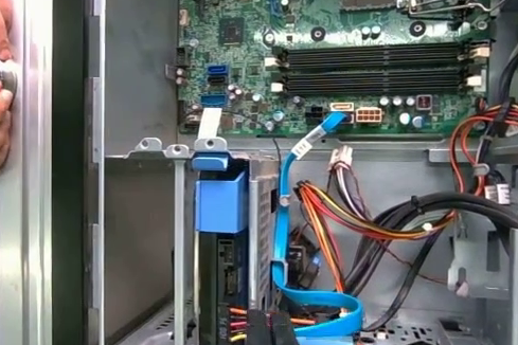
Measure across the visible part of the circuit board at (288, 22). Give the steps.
Actual size ≈ 24.6 cm
Endpoints: (179, 22), (489, 22)
Apparent size = 489 − 179 = 310 px
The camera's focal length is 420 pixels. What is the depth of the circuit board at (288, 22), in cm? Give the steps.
Distance = focal length × actual size / apparent size = 420 × 24.6 / 310 = 33.3 cm
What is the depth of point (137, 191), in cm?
30.6
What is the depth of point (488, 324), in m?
0.310
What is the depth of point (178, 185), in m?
0.223
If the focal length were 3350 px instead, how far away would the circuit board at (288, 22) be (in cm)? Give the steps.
Distance = focal length × actual size / apparent size = 3350 × 24.6 / 310 = 265.8 cm
